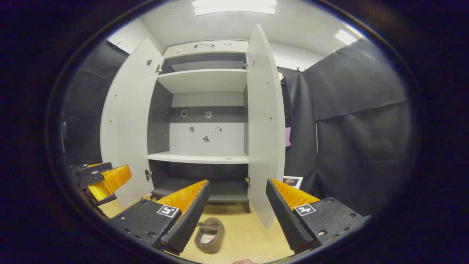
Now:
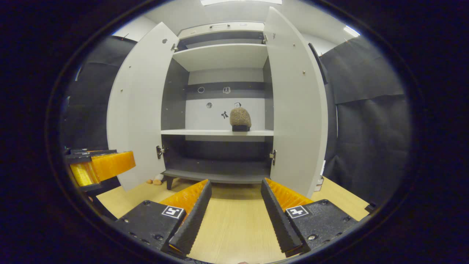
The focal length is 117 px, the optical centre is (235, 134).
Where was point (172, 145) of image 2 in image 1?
[159, 168]
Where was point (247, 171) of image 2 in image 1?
[227, 192]
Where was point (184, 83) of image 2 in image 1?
[167, 105]
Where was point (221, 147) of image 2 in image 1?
[203, 169]
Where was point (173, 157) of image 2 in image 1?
[161, 177]
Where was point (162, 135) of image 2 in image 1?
[149, 160]
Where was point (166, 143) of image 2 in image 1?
[153, 166]
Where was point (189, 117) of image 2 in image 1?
[173, 141]
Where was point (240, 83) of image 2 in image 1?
[221, 107]
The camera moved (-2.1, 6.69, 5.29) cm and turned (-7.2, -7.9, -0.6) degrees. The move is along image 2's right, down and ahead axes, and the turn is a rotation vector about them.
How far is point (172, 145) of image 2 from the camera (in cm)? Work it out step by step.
Same point in image 1: (159, 168)
Lens distortion: too large to triangulate
Depth by eye: about 53.6 cm
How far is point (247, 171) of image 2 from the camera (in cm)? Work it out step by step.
Same point in image 1: (227, 192)
Lens distortion: too large to triangulate
Depth by eye: about 48.4 cm
